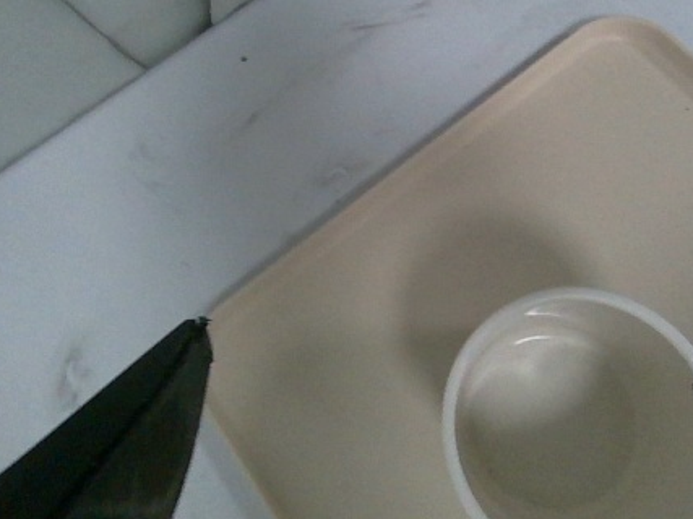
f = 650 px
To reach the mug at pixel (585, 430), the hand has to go right.
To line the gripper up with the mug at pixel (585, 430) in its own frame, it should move 79 mm right and 163 mm down.
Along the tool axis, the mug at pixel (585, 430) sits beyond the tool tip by 108 mm.
